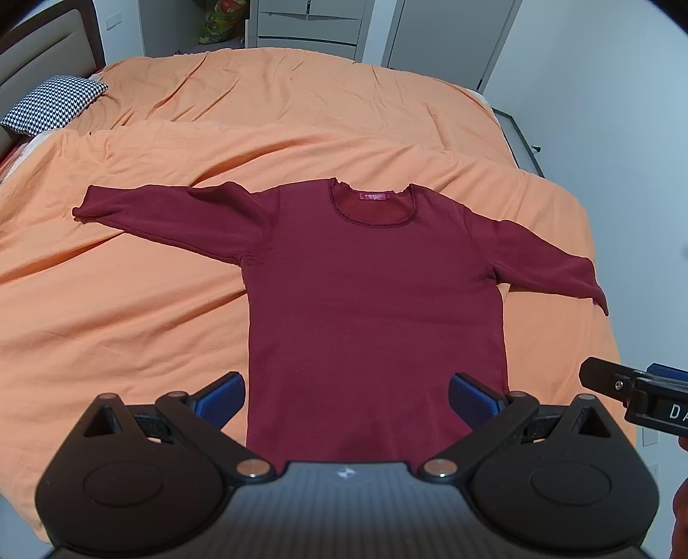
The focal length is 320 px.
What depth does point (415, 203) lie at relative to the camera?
1.953 feet

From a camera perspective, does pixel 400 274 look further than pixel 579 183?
No

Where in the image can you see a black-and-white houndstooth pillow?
(51,105)

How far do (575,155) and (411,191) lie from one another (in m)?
1.871

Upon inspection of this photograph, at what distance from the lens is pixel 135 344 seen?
1.262 ft

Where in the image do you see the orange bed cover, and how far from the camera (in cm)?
(128, 301), 39.6 cm

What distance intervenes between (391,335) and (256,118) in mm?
845

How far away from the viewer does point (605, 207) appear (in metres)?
1.391

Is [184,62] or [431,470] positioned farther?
[184,62]

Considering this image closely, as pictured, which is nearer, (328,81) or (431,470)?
(431,470)

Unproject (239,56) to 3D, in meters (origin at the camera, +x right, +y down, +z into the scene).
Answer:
(-0.515, -1.157, 1.104)

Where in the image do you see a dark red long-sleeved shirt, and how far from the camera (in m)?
[369, 293], 0.486 m

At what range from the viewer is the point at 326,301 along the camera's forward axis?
46.4 centimetres

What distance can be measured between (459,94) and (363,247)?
3.928 ft

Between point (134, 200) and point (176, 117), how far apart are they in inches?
22.61

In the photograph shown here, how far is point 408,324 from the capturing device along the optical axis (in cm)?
46.9

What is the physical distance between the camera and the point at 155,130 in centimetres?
59.5

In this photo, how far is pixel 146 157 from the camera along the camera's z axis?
55.8cm

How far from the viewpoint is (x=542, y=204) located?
66.2 centimetres

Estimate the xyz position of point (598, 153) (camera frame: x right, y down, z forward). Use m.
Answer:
(1.495, -0.925, 1.370)
